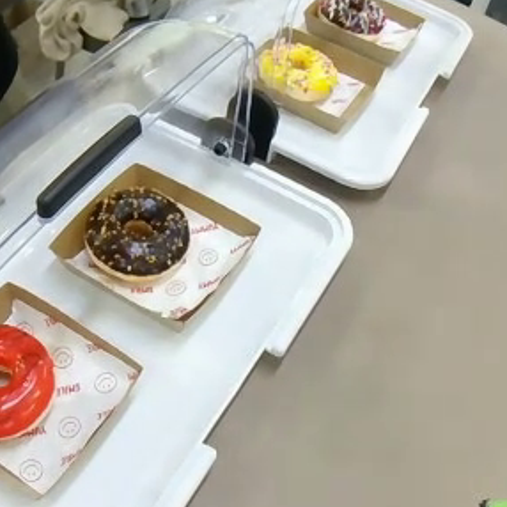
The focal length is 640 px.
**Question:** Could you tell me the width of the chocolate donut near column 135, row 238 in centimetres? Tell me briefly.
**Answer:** Maybe 9.1 centimetres.

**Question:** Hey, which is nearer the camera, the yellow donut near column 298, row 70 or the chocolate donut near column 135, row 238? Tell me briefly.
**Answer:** Closer: the chocolate donut

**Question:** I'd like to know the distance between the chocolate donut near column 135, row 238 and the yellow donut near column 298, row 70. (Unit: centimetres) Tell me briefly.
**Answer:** Around 32.0 centimetres, point to point.

